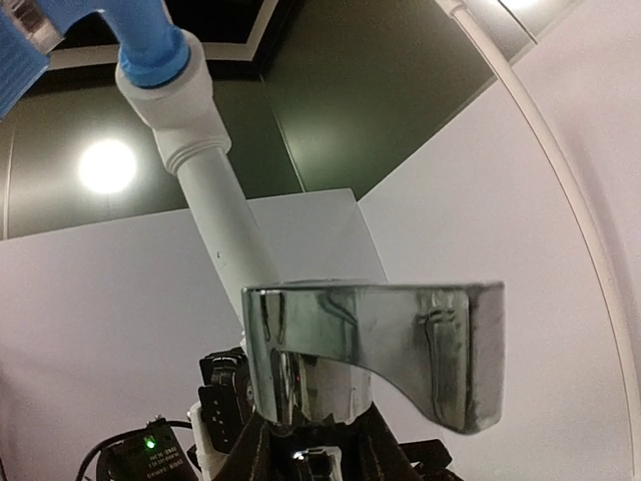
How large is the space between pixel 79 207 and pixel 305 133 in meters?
0.86

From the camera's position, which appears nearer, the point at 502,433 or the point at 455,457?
the point at 502,433

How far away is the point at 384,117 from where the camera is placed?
0.92 metres

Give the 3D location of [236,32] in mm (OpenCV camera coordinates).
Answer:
(-361, -987, 1407)

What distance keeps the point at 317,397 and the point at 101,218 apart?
3.739 feet

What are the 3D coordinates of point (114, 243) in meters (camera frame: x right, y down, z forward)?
(-0.431, 0.004, 0.666)

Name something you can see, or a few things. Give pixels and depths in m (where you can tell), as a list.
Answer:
- blue fitting (150, 45)
- shiny lever (371, 341): 0.062 m

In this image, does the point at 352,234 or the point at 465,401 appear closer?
the point at 465,401

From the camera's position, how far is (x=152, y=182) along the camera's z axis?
43.60 inches

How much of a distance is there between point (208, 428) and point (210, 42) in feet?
5.49

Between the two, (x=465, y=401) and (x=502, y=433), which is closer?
(x=465, y=401)

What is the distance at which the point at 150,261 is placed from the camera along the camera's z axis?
68.9 centimetres

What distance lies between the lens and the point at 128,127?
1.14 meters

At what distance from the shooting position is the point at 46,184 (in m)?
0.92

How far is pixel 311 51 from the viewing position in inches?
45.59

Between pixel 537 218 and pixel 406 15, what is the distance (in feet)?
2.07

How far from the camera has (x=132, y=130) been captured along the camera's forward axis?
1142 millimetres

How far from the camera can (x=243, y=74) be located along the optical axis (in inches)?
58.18
